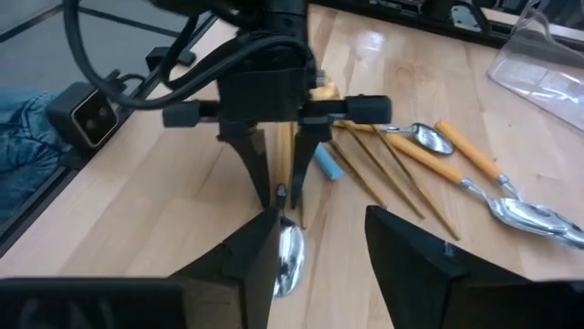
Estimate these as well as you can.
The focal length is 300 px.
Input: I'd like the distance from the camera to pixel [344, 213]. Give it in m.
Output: 0.279
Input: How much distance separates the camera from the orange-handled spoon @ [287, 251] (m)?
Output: 0.242
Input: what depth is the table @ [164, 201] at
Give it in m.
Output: 0.262
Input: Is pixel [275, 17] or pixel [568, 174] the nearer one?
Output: pixel [275, 17]
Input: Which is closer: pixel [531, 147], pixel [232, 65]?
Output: pixel [232, 65]
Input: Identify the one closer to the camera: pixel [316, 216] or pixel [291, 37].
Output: pixel [291, 37]
